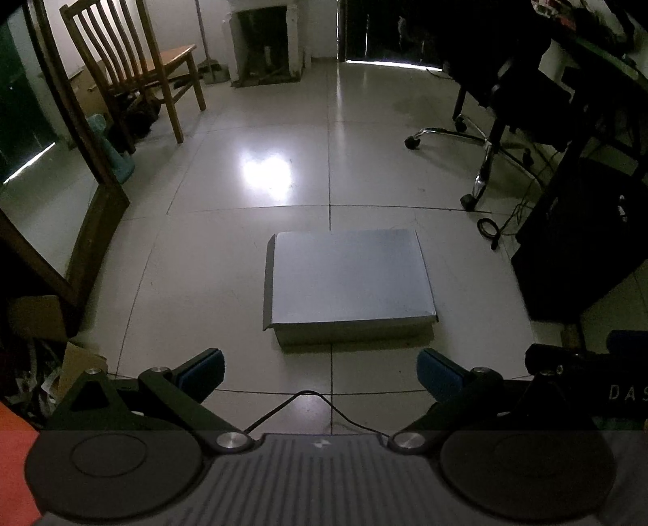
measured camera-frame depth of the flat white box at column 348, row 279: 64.5 cm.
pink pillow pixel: No pink pillow in this image.
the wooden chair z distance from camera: 86.6 cm.
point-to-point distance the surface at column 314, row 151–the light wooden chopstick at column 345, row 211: Not in the image.
